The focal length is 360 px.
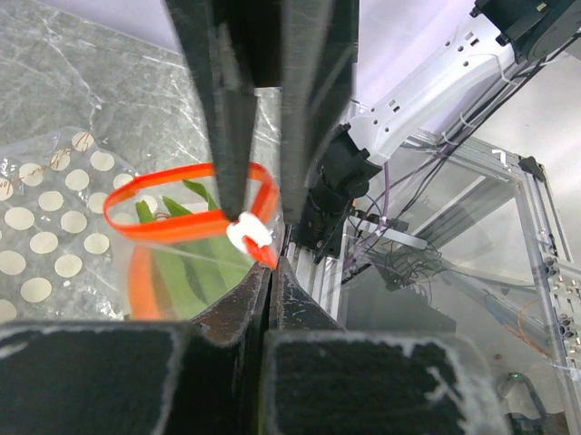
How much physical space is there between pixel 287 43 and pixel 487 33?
1.184ft

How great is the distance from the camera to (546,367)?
61.0 cm

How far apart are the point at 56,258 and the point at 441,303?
930 millimetres

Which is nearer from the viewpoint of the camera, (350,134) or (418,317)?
(350,134)

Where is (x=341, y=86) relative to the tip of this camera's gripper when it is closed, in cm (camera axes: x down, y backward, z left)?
(-7.8, -0.8, -2.2)

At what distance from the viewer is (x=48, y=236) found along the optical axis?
44.1cm

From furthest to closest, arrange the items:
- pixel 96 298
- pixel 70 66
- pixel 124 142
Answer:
pixel 70 66
pixel 124 142
pixel 96 298

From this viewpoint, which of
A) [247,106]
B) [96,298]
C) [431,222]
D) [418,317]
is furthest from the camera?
[431,222]

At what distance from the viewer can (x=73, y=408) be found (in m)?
0.03

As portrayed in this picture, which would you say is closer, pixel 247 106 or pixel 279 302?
pixel 279 302

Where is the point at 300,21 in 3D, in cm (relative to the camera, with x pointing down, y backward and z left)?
(-6.3, -11.1, -0.4)

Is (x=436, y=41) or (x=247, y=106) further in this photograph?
(x=436, y=41)

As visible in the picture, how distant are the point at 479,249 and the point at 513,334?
405 millimetres

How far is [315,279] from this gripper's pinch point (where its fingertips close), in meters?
0.38

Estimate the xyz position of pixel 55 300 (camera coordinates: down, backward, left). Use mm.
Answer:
(94, -408, 271)

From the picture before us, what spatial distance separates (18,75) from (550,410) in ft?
3.38

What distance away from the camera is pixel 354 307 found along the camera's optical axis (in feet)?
3.11

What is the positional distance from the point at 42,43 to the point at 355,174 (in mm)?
582

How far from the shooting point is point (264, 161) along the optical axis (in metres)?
0.61

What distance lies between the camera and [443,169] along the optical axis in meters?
0.84

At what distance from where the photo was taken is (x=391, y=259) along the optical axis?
113.0cm

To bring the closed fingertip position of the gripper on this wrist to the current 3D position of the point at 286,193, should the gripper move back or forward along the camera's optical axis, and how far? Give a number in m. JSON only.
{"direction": "back", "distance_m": 0.019}

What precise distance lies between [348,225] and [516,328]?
1.330ft

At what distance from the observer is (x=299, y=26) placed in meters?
0.11

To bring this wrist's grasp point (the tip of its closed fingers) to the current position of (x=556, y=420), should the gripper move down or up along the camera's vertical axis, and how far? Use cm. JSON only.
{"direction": "down", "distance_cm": 31.5}

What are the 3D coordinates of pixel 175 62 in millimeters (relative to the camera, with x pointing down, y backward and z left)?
(-302, -676, 218)

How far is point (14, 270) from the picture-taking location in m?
0.41
